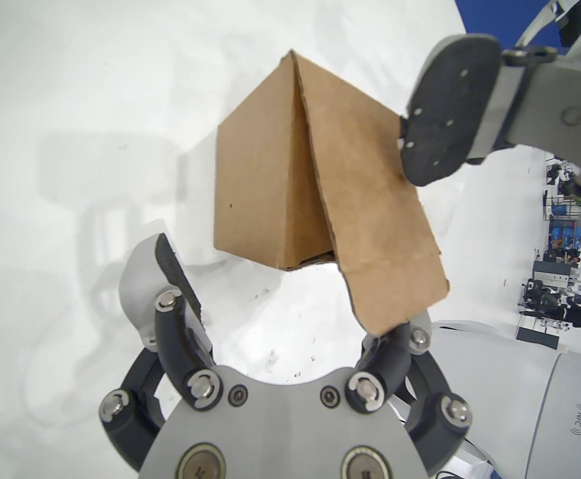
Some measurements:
### How far is pixel <69, 428> from where the picture was taken? Answer in a sentence.
Measured from the camera, pixel <69, 428> is 10.4 centimeters away.

### What's the range from the camera to pixel <241, 157>? Answer in a sentence.
The camera is separated from pixel <241, 157> by 10.5 centimeters.

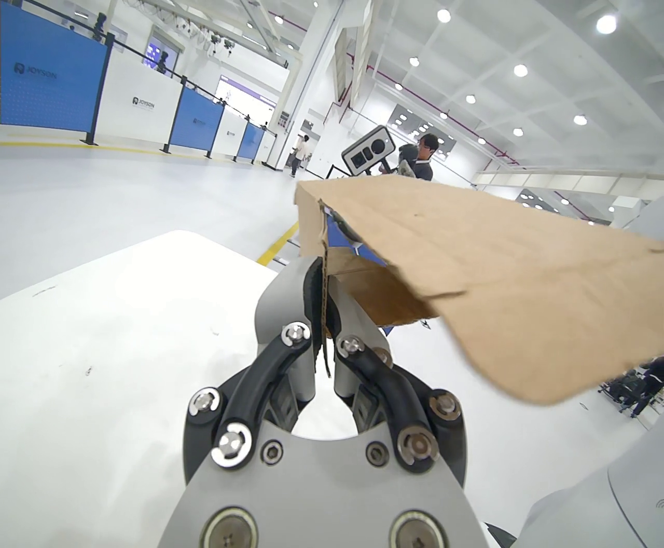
### How far is pixel <327, 109> from where the picture was taken? Answer in a sentence.
Measured from the camera, pixel <327, 109> is 671.1 centimeters away.

### What's the range from the camera to pixel <150, 33>? Answer in a sentence.
The camera is separated from pixel <150, 33> by 456.7 centimeters.

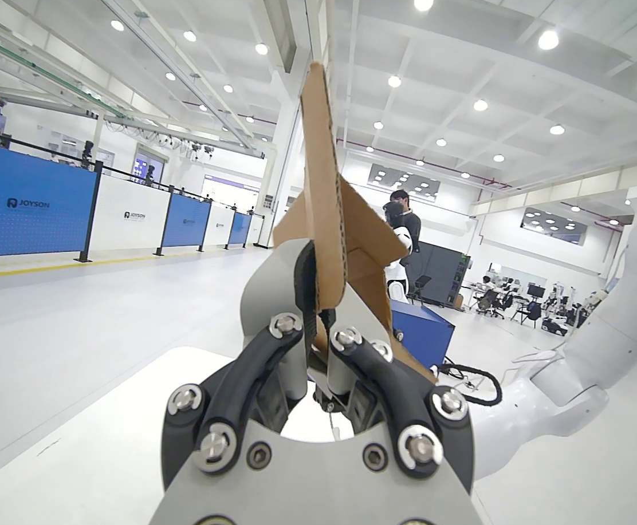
### How far is pixel <115, 343> from where the picture was taken? Answer in a sentence.
Measured from the camera, pixel <115, 343> is 172.1 centimeters away.

### What's the range from the camera to pixel <446, 83>? Answer in a sentence.
The camera is separated from pixel <446, 83> by 536.3 centimeters.

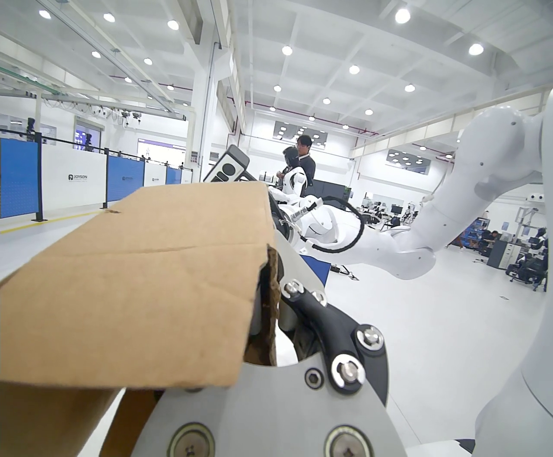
### How far is pixel <370, 82> from where the picture was taken? Answer in a sentence.
Measured from the camera, pixel <370, 82> is 573.0 centimeters away.

### What's the range from the camera to pixel <316, 226>? Answer in a sentence.
The camera is separated from pixel <316, 226> by 35.6 centimeters.

